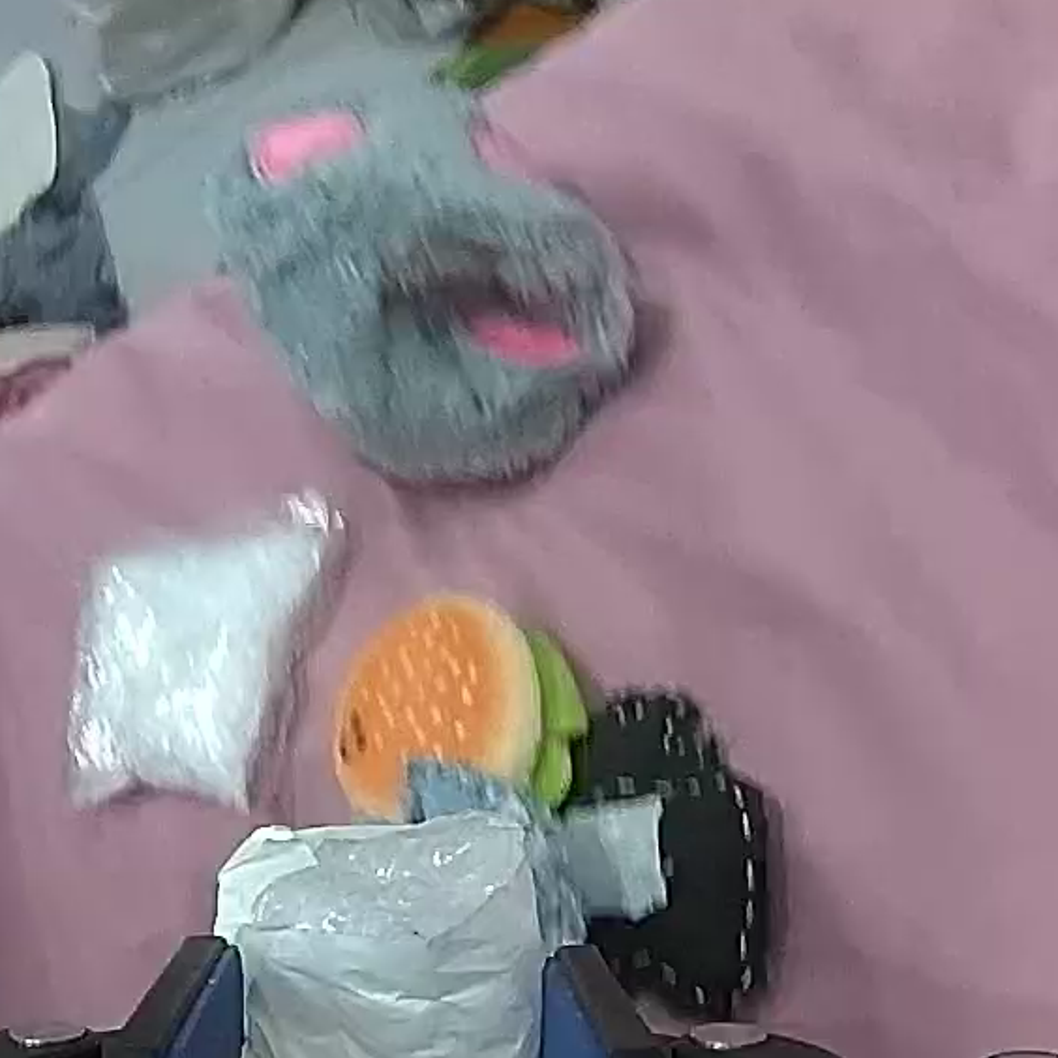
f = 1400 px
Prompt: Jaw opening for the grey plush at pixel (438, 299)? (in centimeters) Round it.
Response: Just about 10 cm.

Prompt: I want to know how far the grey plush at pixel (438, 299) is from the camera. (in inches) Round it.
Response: Depth: 12 in.

